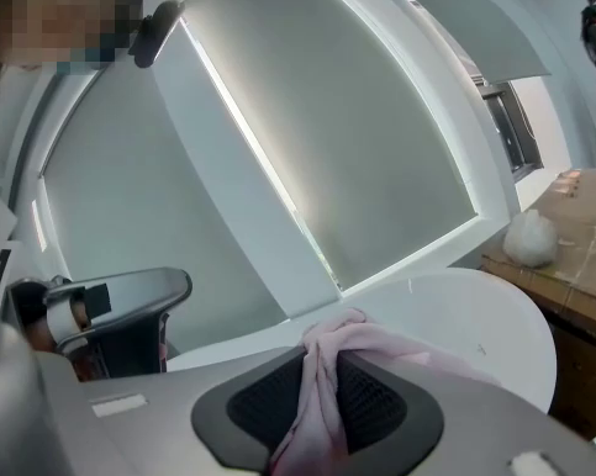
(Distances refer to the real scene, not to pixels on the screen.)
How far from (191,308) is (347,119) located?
1.125m

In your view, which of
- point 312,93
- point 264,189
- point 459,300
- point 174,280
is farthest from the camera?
point 312,93

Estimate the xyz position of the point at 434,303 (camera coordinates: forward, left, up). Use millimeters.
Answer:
(392, -362, -171)

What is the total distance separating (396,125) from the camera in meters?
0.659

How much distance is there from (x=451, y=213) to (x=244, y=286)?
100.3 centimetres

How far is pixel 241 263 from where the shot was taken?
31.53 inches

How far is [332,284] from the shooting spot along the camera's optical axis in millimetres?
629

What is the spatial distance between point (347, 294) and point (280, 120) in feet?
2.522

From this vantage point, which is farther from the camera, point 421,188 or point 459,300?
point 421,188

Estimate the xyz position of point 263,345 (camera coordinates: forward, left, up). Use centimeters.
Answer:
(62.1, 13.7, -39.5)

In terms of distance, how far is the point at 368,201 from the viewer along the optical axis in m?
0.717

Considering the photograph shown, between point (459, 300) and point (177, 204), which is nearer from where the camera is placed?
point (459, 300)

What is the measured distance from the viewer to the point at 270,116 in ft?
2.315

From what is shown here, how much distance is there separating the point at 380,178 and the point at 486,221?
1.769 ft

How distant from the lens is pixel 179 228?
803 millimetres

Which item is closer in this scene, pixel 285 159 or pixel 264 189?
pixel 264 189

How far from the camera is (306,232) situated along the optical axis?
68.1 cm

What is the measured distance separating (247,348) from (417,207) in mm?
903

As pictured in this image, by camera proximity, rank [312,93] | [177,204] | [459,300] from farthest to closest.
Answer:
[177,204]
[312,93]
[459,300]

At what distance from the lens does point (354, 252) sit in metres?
0.751

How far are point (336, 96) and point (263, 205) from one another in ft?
1.791

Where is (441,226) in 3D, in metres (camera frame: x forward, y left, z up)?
(0.696, -0.641, 0.067)

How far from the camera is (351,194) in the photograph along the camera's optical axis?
0.721 m
